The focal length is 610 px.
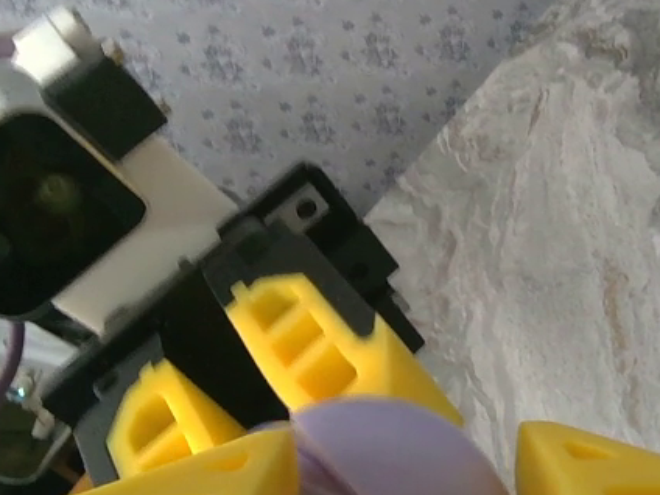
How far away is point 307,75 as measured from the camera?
68.2cm

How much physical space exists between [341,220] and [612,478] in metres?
0.119

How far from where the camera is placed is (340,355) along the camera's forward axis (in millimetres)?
126

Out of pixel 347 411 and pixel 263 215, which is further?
pixel 263 215

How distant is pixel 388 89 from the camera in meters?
0.705

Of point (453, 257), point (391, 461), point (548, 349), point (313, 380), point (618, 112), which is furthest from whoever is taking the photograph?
point (453, 257)

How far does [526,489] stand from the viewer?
0.280 feet

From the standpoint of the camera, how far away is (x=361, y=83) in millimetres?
696

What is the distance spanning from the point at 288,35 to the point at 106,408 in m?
0.573

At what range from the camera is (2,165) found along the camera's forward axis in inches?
4.94

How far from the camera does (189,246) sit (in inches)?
6.78

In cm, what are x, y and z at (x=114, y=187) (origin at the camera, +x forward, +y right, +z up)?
(14.0, -4.7, 1.3)

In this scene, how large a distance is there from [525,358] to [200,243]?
13.13 inches

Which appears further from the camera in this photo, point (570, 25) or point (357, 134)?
point (357, 134)

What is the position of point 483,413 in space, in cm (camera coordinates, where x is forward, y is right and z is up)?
(45.4, 11.6, -12.5)

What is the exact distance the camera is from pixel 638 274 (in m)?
0.392

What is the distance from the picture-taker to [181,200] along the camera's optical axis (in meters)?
0.167

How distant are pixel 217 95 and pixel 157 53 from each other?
7.3 centimetres

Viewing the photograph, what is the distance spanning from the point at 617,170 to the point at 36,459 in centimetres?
301.2

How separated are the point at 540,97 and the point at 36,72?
50.7 cm

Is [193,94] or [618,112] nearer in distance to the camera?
[618,112]

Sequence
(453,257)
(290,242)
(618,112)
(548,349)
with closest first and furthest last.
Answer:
(290,242)
(548,349)
(618,112)
(453,257)

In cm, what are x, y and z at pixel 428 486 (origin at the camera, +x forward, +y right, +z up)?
(8.5, 1.4, -3.3)
